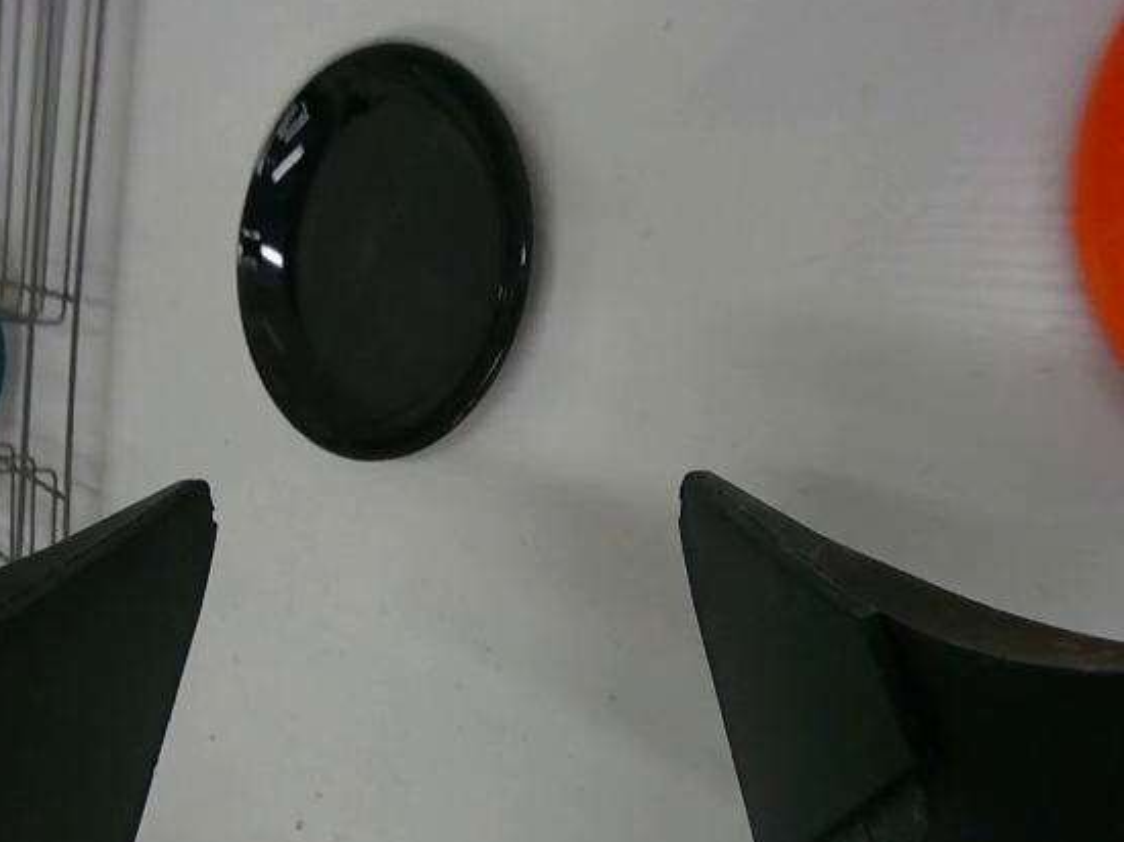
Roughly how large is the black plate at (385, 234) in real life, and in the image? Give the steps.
True size ≈ 14.8 cm
Edge pixels: (374, 459), (394, 43)
Size in pixels = √((394 − 374)² + (459 − 43)²) = 416 px
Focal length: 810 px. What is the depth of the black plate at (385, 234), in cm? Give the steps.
Distance from the camera = focal length × true size / size in pixels = 810 × 14.8 / 416 = 28.8 cm
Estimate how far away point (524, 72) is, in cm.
26.8
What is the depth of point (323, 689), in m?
0.34
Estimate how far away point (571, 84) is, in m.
0.26
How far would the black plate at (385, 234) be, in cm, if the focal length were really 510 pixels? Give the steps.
Distance from the camera = focal length × true size / size in pixels = 510 × 14.8 / 416 = 18.1 cm
